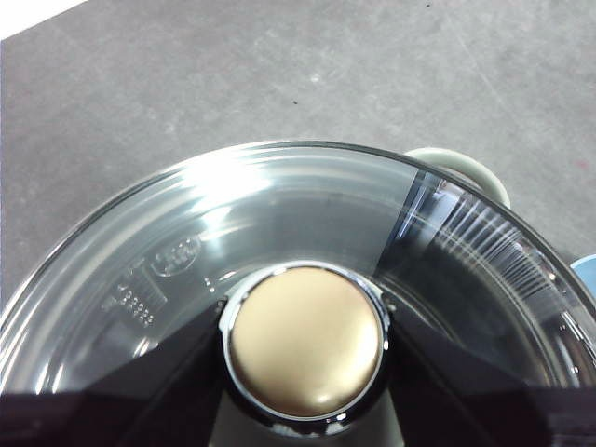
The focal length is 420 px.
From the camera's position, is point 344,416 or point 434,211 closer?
point 344,416

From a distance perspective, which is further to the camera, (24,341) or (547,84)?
(547,84)

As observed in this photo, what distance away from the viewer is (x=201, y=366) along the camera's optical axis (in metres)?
0.098

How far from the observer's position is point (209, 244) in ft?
0.614

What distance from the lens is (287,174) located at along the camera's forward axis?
19.0 centimetres

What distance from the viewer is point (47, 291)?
163mm

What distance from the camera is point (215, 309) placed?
0.117 metres

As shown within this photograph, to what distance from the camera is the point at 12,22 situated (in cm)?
47.1

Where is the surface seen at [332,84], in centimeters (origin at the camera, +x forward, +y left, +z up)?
(44.0, -2.9, 14.5)

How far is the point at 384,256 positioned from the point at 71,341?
0.133m

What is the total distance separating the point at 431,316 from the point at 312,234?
2.51 inches

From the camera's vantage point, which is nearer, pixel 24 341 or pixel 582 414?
pixel 582 414

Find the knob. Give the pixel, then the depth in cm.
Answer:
[307, 340], 9.4 cm

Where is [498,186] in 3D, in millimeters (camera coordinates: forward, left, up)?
(229, -105, 20)

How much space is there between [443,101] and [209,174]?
0.322m

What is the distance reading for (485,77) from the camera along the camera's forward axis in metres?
0.446

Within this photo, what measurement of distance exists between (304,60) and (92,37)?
237mm

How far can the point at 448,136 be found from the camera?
15.99 inches
